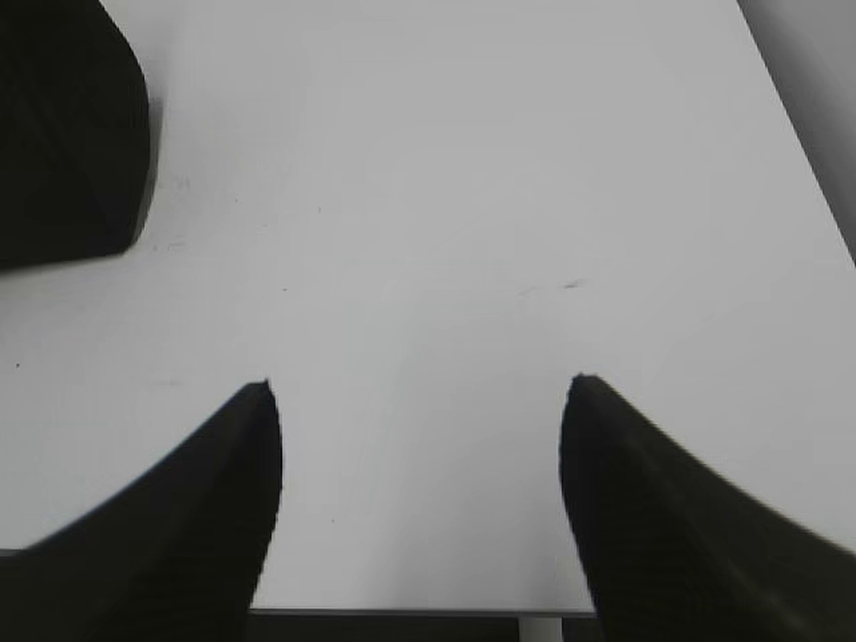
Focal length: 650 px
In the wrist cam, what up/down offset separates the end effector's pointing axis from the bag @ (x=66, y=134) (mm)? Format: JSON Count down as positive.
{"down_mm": -6}
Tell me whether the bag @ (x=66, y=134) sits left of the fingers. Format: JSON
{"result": true}
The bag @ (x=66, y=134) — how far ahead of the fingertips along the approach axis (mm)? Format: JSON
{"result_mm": 265}
